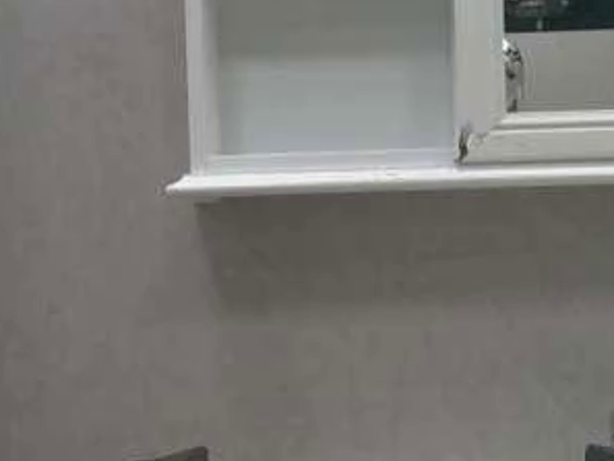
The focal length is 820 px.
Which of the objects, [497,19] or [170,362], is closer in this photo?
[497,19]

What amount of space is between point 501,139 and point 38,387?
59.9cm

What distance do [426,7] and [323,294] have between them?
34.4cm

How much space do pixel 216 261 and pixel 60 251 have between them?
18.1cm

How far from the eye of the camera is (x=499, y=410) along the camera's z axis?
2.991 ft

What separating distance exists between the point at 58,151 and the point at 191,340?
264 millimetres

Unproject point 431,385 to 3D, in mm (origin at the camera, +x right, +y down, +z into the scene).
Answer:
(143, 178, 918)

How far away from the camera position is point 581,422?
2.966 ft

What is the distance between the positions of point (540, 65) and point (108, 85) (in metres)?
0.48

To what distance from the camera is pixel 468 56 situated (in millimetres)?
808

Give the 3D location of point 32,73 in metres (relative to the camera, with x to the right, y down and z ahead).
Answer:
(-0.312, -0.179, 0.956)

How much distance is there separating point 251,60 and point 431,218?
27.0 cm

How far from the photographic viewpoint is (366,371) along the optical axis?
0.92 meters

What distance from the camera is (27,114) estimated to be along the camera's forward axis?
0.96 meters

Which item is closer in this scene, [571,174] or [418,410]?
[571,174]

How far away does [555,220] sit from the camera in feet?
2.97

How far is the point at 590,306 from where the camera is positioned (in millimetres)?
902

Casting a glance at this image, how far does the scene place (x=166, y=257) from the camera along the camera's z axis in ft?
3.09

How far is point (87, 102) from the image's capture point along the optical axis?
3.120 feet

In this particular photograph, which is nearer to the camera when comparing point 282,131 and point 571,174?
point 571,174

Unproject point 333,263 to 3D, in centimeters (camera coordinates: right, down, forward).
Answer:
(3.2, 3.8, 92.6)
